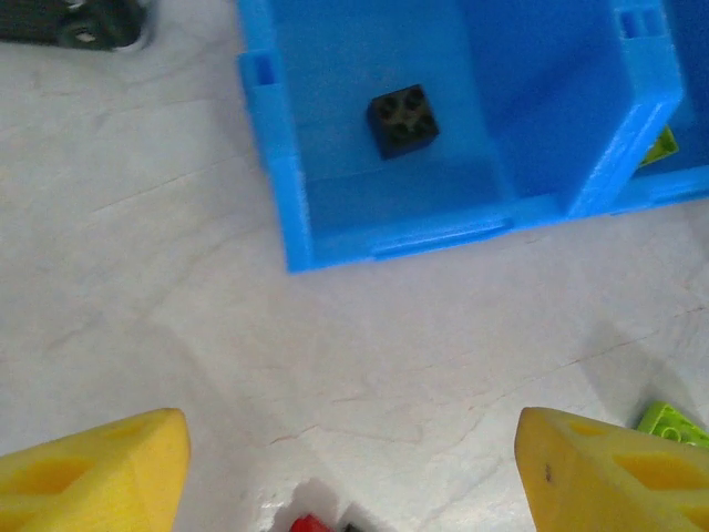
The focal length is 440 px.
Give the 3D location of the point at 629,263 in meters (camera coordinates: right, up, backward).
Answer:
(0.185, 0.003, -0.283)

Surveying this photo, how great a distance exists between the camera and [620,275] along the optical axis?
28.1 centimetres

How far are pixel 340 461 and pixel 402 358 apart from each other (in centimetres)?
6.8

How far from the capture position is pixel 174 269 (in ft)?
0.801

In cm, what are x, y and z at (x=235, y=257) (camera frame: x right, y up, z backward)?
(-6.5, 0.6, -24.9)

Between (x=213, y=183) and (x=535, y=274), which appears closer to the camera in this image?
(x=213, y=183)

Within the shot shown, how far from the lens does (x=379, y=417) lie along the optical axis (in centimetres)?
25.3

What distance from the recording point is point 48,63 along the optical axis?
0.244 metres

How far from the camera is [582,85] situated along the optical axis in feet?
0.624

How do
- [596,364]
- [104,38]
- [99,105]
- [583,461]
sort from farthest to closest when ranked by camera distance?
[596,364], [99,105], [104,38], [583,461]

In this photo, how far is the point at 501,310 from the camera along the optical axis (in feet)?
0.879

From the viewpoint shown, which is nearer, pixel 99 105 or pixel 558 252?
pixel 99 105

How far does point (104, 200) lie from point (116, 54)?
8.6 centimetres

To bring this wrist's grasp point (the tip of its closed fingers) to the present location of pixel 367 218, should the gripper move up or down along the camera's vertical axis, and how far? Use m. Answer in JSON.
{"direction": "up", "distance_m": 0.064}

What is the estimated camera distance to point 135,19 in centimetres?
22.2

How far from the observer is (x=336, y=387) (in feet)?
0.822

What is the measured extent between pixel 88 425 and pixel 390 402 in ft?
0.545

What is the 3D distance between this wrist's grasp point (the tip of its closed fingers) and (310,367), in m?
0.160

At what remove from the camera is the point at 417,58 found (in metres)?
0.272

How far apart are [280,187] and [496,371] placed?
18.3 cm

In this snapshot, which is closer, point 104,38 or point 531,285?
point 104,38

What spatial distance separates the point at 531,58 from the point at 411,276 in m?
0.133

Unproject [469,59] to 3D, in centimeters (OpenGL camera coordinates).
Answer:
(7.7, 13.3, -27.7)

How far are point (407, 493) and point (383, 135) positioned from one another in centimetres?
20.7

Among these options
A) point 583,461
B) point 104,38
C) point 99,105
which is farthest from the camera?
point 99,105

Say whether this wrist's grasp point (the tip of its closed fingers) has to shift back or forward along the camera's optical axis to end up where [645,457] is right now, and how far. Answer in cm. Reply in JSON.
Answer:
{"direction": "back", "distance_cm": 2.3}

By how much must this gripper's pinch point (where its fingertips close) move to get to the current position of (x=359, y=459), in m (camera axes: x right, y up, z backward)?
(0.006, -0.075, -0.156)
